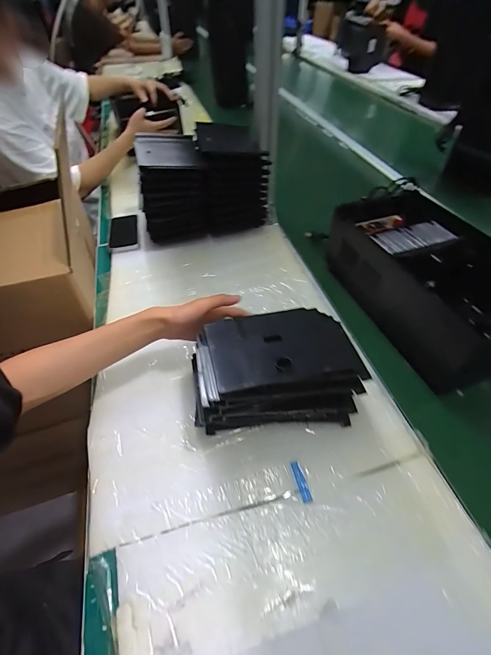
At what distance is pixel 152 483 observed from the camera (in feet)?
1.384

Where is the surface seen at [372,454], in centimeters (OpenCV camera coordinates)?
(16.5, 16.5, 43.1)

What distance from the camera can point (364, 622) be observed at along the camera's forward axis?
32.6 centimetres

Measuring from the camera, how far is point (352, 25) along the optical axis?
6.702 feet

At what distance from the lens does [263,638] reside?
32.1cm

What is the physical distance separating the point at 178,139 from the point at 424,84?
1.302 m

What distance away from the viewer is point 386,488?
0.404 m

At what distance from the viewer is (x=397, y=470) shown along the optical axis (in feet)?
1.368

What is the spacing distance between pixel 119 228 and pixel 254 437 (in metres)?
0.675

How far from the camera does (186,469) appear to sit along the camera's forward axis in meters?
0.433

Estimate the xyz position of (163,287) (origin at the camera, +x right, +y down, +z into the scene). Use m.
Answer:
(-0.168, -0.083, 0.681)

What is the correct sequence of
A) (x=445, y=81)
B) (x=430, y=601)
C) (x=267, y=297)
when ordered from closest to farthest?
(x=430, y=601) < (x=267, y=297) < (x=445, y=81)

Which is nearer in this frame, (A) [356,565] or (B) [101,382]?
(A) [356,565]

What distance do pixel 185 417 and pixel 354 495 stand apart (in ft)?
0.797

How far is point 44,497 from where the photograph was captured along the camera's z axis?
1.076 metres

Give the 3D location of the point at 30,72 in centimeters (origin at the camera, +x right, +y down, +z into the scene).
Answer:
(-62.2, -73.6, 95.5)

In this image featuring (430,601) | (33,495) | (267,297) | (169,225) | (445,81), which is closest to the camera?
(430,601)

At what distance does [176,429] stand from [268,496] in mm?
155

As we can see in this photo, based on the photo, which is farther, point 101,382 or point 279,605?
point 101,382

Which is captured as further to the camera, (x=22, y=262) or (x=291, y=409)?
(x=22, y=262)

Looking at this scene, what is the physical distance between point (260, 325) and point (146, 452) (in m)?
0.231

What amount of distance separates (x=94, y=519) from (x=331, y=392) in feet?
1.076

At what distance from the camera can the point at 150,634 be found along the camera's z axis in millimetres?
328
